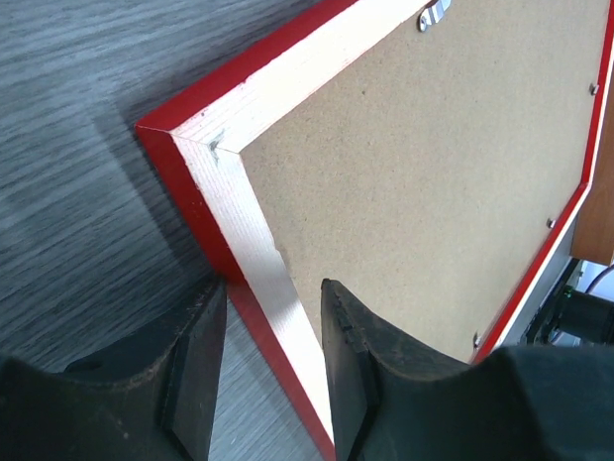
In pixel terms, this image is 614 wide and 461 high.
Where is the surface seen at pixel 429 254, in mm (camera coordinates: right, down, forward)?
(72, 14, 258)

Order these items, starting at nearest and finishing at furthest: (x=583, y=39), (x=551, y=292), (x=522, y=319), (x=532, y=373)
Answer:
(x=532, y=373) → (x=583, y=39) → (x=522, y=319) → (x=551, y=292)

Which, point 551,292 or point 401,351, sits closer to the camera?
point 401,351

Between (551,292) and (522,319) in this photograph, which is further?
(551,292)

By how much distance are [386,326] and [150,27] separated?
9.6 centimetres

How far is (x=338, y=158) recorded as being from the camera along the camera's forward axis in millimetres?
169

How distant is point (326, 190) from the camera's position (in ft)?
0.553

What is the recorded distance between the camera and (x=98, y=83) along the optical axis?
0.102 metres

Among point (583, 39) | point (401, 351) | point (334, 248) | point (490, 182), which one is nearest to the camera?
point (401, 351)

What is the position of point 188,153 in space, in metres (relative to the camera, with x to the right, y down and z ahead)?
(-0.031, -0.020, 0.108)

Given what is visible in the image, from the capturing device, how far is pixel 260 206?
14.4 cm

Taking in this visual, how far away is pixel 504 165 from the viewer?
1.031 feet

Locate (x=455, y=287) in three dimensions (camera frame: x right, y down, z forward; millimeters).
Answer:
(102, 39, 304)

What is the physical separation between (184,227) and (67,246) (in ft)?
0.116

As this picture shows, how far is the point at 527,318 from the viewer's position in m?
0.548

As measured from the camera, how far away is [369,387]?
0.229 feet

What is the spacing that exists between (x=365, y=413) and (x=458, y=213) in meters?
0.224

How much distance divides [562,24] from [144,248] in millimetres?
353

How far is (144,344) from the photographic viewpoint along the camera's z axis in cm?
8.3

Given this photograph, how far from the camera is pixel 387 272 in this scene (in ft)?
0.737

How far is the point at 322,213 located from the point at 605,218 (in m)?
0.565

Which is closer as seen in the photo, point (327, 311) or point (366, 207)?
point (327, 311)
